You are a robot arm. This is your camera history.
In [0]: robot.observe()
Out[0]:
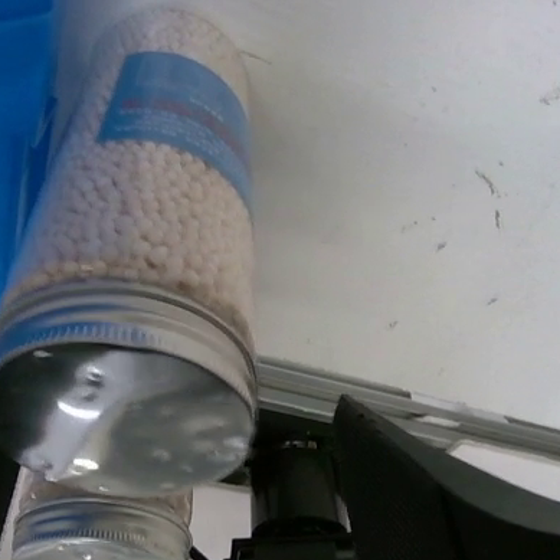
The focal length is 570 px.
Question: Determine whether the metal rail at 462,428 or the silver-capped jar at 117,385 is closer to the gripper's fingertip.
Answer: The silver-capped jar.

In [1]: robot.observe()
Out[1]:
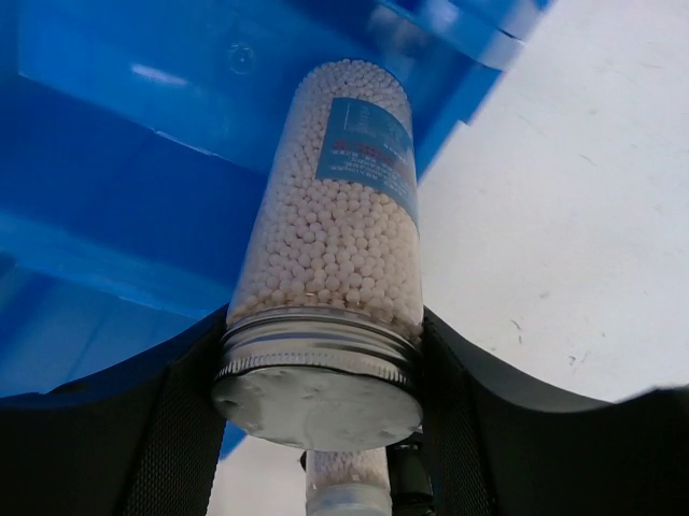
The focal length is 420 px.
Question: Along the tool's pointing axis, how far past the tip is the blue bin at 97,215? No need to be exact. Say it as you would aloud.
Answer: Two inches.

